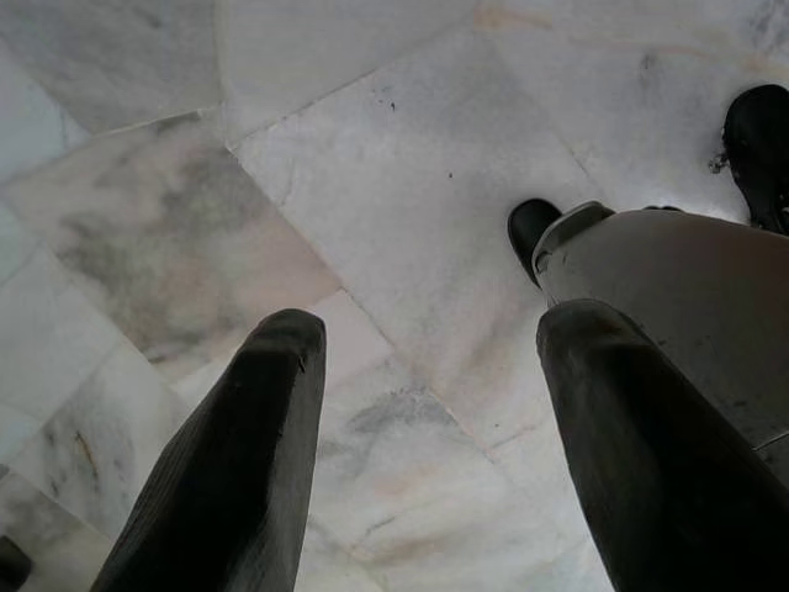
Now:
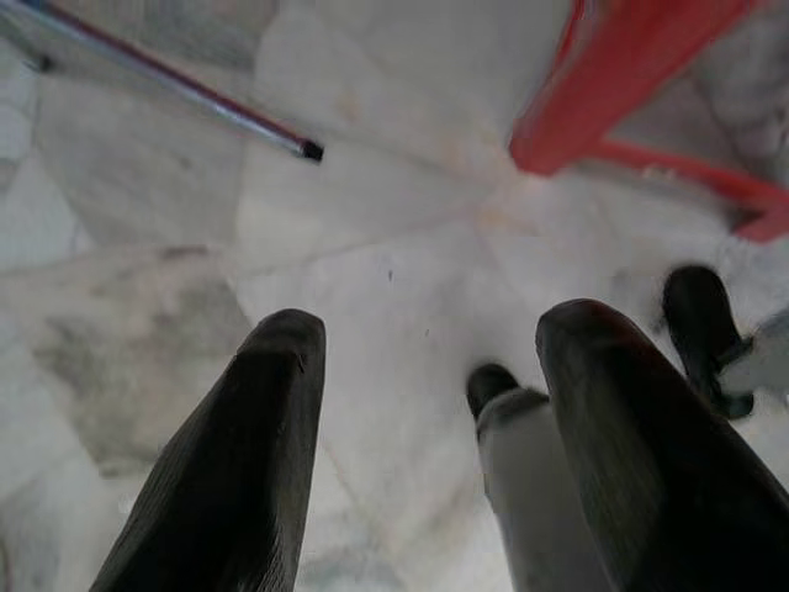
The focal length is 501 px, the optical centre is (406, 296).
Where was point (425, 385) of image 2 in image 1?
[449, 219]
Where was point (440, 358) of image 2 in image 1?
[460, 187]
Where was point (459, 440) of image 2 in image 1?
[491, 271]
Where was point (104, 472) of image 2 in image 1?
[151, 359]
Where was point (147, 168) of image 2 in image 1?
[116, 36]
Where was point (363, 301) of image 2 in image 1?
[369, 140]
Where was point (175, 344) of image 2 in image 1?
[189, 222]
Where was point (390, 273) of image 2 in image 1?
[393, 103]
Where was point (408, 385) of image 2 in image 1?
[431, 222]
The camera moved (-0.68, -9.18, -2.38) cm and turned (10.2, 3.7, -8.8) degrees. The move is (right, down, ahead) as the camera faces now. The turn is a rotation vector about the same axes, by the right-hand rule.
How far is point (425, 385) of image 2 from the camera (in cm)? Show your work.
Match in image 1: (449, 219)
Lens distortion: small
Corrected for the turn = (449, 219) rotated by (-10.2, -3.7, 8.8) degrees = (421, 313)
Disparity in y = 313 - 385 = -72 px
Pixels from centre = 313 - 296 = 17 px
Depth = (focal length · move down - pixels from centre · move ahead) / disparity = (501 · (-9.18) - 17 · (-2.38)) / (-72) = (-4599.18 - (-40.46)) / (-72) = -4558.72 / (-72) = 63.3 cm
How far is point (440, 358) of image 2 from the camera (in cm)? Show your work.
Match in image 1: (460, 187)
Lens distortion: small
Corrected for the turn = (460, 187) rotated by (-10.2, -3.7, 8.8) degrees = (436, 285)
Disparity in y = 285 - 358 = -73 px
Pixels from centre = 285 - 296 = -11 px
Depth = (focal length · move down - pixels from centre · move ahead) / disparity = (501 · (-9.18) - (-11) · (-2.38)) / (-73) = (-4599.18 - 26.18) / (-73) = -4625.36 / (-73) = 63.4 cm
